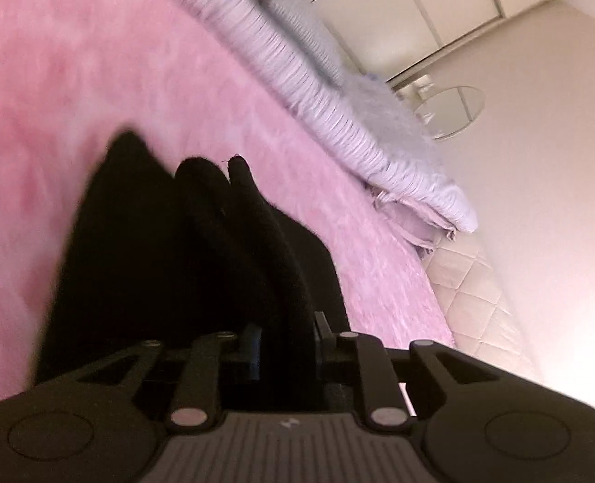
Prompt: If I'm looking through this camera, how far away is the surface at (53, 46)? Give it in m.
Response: It's about 0.220 m away.

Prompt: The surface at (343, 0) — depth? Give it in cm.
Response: 178.7 cm, roughly.

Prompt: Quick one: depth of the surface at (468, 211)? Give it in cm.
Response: The camera is 118.6 cm from the surface at (468, 211).

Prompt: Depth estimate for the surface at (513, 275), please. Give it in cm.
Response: I'd estimate 130.2 cm.

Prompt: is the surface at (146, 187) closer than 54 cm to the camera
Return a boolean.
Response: true

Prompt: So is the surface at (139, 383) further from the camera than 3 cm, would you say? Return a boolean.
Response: true

